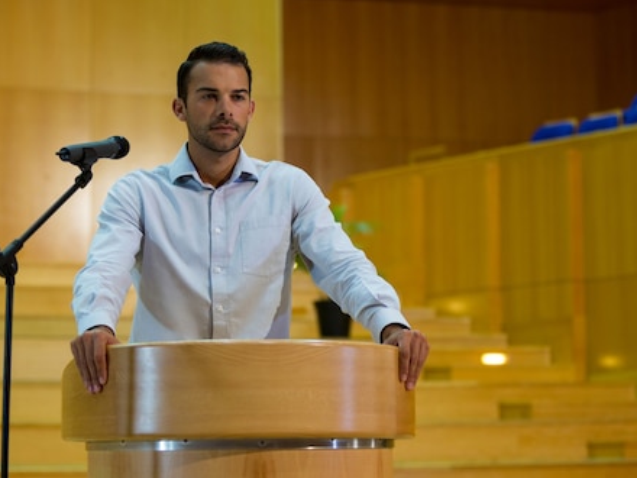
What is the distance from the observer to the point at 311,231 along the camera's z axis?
7.82 ft

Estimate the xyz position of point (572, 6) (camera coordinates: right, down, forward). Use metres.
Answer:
(2.11, -1.93, 11.14)

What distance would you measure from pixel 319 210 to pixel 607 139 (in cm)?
509

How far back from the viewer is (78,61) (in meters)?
7.61

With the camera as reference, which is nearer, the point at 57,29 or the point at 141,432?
the point at 141,432

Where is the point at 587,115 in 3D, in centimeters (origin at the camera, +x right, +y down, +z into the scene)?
(225, -103, 1119)

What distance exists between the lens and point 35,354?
5328 millimetres

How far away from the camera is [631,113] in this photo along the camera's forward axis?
26.1 feet

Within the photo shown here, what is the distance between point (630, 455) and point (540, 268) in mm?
1921

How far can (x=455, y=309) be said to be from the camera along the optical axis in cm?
780

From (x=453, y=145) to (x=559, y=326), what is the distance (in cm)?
373

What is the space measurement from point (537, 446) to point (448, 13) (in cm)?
625

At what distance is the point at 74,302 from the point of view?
2.11 meters

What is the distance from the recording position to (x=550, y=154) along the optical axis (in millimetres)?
7448

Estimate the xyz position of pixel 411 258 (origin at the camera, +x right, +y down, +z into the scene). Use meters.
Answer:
(0.57, 0.12, 8.09)

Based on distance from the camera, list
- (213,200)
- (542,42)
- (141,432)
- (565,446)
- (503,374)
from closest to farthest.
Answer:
(141,432), (213,200), (565,446), (503,374), (542,42)

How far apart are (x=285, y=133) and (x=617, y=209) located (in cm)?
390

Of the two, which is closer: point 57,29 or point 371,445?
point 371,445

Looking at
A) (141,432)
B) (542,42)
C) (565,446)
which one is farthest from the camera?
(542,42)

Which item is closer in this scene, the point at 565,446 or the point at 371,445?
the point at 371,445

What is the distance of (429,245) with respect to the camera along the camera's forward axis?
8.01 meters

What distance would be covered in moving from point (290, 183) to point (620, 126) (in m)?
5.31

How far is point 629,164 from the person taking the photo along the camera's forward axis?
7.08m
